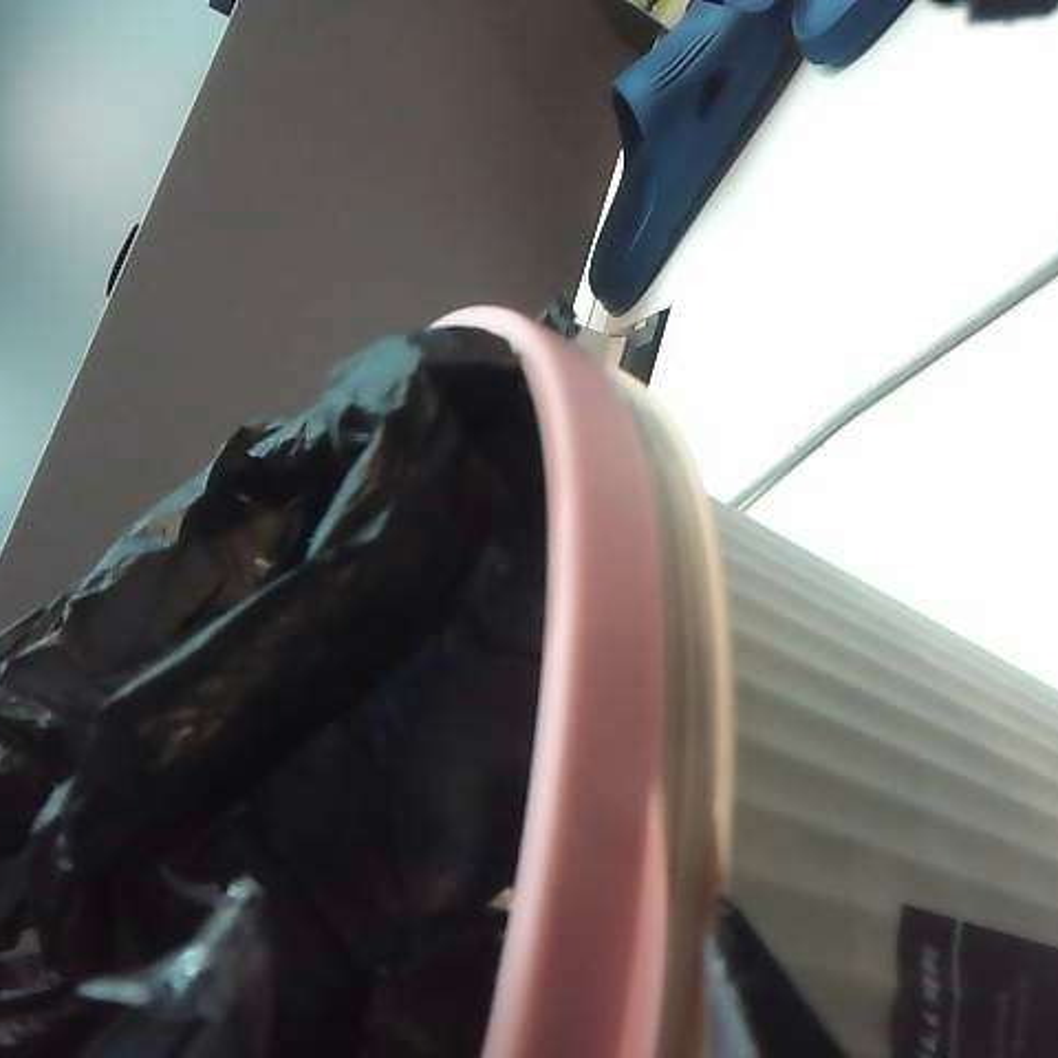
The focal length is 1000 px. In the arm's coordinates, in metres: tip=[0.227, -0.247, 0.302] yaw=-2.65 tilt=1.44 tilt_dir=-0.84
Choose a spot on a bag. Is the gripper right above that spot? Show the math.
Bag: pixel (256, 640)
Going straight down, the gripper lands at: (671, 981)
Offset right in the image ≈ -0.020 m
Offset up in the image ≈ 0.038 m
Image right, in the arm's axes = (cos(yaw), sin(yaw)) = (cos(-2.65), sin(-2.65)) = (-0.882, -0.472)
Image up, in the arm's axes = (-sin(yaw), cos(yaw)) = (0.472, -0.882)
Move = offset right × image right + offset up × image up = -0.020 × (-0.882, -0.472) + 0.038 × (0.472, -0.882) = (0.036, -0.024) m
Goal = tip + move = (0.227, -0.247) + (0.036, -0.024) = (0.263, -0.271) m
Length of the move = √(0.036² + (-0.024)²) = 0.043 m
Lined up (within 0.02 m)? 0.043 ≥ 0.02, so no
